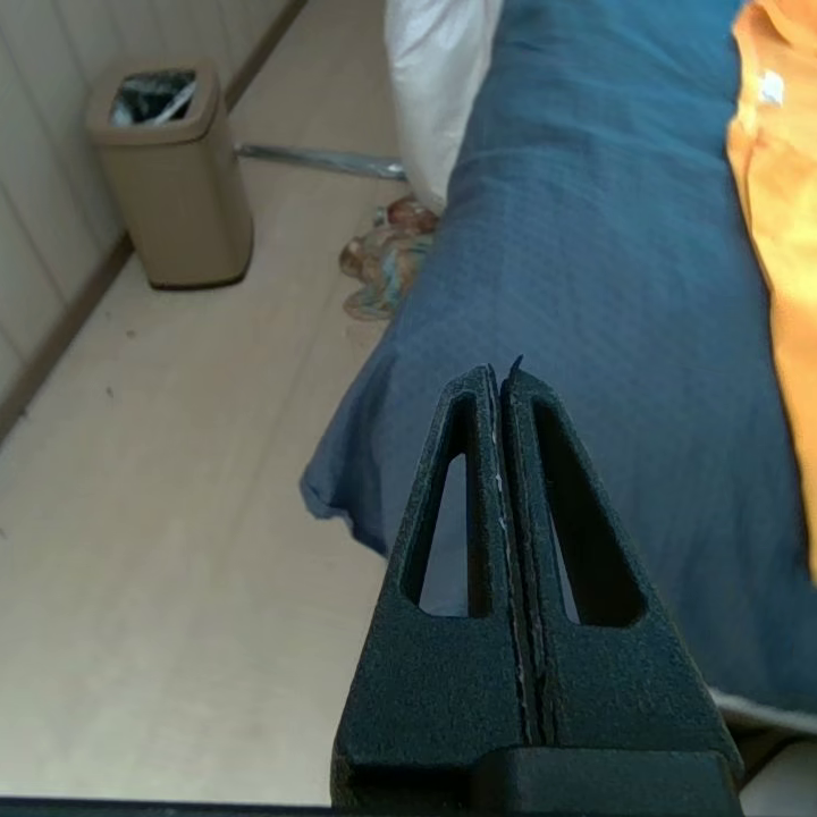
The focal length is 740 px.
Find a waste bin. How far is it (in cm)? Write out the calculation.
Location: (156, 103)
Edges: (144, 63), (195, 288)
Size in pixels = sqrt((195 - 144)^2 + (288 - 63)^2) = 231 px
Actual size: about 32.6 cm
Distance from the camera = focal length * actual size / size in pixels = 740 * 32.6 / 231 = 104.4 cm
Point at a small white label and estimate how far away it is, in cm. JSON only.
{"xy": [772, 83], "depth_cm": 44.9}
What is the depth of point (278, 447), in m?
0.981
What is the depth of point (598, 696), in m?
0.074
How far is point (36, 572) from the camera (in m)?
0.884
